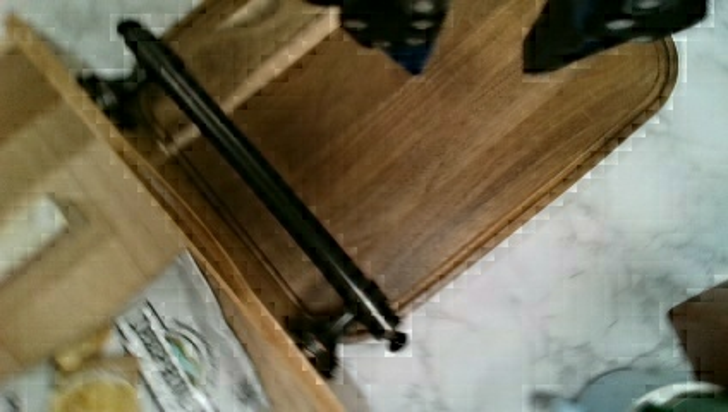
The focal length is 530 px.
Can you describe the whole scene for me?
A wooden board with rounded corners and a groove along its edge lies on a white marble-patterned surface, with a black bar handle running diagonally above it. To the left is a lighter wooden box or drawer with some items inside, including what looks like a printed packet. Two dark gripper fingers poke in from the top, and a few partly visible objects sit in the lower right corner.
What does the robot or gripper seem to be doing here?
Possibly reaching toward a drawer or tray handle
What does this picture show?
It's a slightly blurry view from above of a brown wooden board, a black bar handle and an open-topped wooden container on a marble-look surface, with dark gripper tips at the top.
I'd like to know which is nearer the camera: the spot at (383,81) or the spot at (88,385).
The spot at (88,385).
